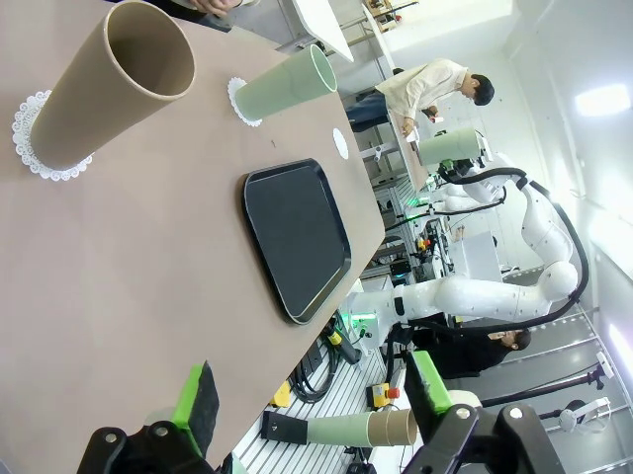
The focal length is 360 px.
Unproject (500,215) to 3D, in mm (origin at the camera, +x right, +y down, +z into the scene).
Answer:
(2366, -341, 4175)

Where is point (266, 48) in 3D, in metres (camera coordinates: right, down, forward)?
(-0.112, -0.439, 0.727)

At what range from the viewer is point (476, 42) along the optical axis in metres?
3.655

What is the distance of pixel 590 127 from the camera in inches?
110.72

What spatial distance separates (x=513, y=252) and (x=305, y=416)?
438.7cm

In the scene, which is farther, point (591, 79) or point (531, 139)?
point (531, 139)

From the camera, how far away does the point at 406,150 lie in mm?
2400

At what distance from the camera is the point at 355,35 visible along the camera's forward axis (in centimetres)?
371.1

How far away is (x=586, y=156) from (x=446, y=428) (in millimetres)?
4326

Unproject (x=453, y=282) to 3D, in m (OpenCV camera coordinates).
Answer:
(0.391, 0.116, 0.968)

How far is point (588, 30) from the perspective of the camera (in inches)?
85.30

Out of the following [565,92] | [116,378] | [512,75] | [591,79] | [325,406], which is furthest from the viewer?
[512,75]

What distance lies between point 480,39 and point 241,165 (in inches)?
173.85

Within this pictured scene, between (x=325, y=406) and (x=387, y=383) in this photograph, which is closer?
(x=325, y=406)

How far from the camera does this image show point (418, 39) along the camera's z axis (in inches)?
138.54

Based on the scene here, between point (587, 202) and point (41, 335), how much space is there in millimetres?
4611

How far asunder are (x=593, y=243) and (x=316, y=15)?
13.032ft

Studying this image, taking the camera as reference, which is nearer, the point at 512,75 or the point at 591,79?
the point at 591,79

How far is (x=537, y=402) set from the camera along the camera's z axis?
116.12 inches

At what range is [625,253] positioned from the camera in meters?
2.656

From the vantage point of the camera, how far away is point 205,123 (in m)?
0.487

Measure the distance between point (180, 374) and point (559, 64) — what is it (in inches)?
173.26

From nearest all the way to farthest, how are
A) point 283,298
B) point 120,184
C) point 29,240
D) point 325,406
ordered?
point 29,240, point 120,184, point 283,298, point 325,406
